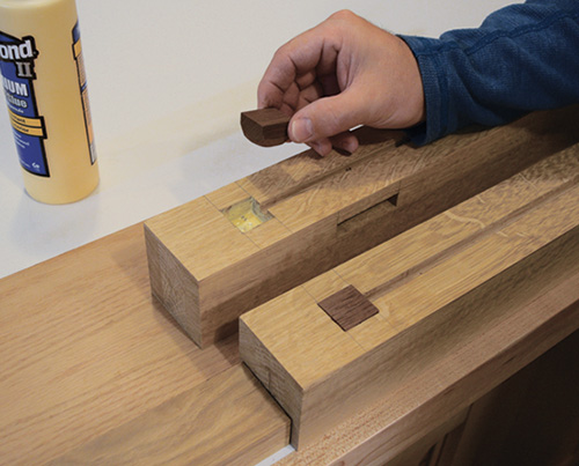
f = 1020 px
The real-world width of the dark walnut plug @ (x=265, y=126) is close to 30 mm.
